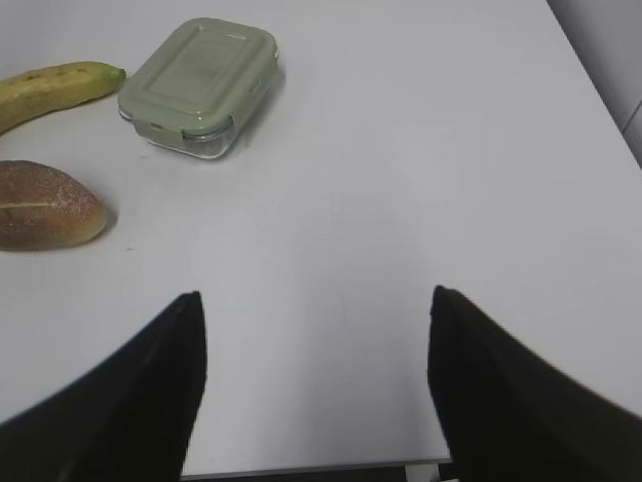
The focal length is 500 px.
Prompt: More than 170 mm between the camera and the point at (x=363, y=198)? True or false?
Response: true

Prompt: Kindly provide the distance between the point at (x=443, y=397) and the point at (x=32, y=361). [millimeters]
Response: 334 mm

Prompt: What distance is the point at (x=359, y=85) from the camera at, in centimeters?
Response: 49.7 cm

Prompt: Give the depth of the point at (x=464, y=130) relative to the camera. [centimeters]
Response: 46.0 cm

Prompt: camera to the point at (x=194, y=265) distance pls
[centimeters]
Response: 39.1 cm

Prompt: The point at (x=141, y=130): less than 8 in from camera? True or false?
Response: false

